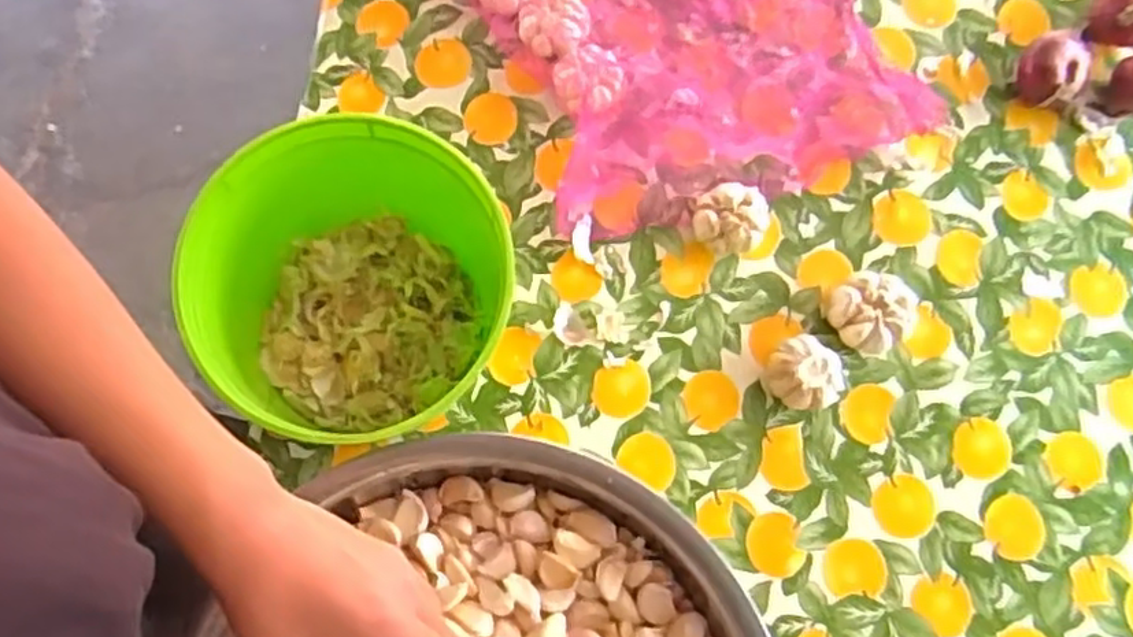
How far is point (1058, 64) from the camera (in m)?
0.72
